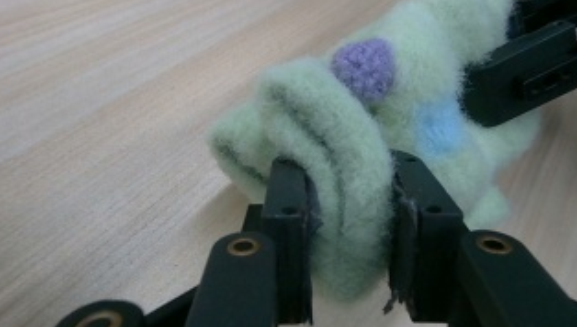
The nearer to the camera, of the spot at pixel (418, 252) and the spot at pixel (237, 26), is the spot at pixel (418, 252).
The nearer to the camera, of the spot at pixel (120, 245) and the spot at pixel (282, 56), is the spot at pixel (120, 245).
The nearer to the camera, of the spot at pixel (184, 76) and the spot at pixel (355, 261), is the spot at pixel (355, 261).
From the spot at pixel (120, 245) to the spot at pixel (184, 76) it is 6.9 cm.
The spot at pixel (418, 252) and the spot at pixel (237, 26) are 14.1 cm apart.
